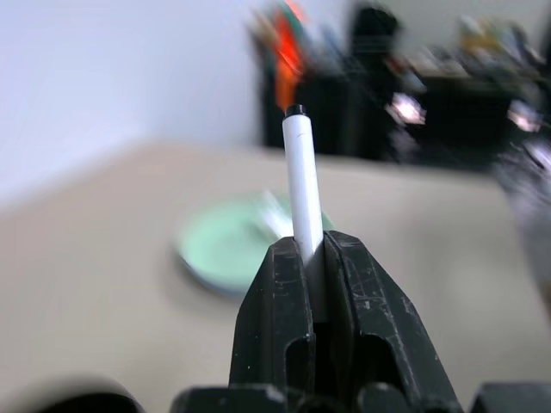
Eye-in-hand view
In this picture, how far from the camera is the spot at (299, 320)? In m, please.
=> Approx. 0.061 m
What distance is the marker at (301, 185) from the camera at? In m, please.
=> Approx. 0.096 m
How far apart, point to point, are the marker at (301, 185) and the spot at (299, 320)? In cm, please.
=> Approx. 4.5 cm
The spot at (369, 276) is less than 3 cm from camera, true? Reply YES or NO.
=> NO
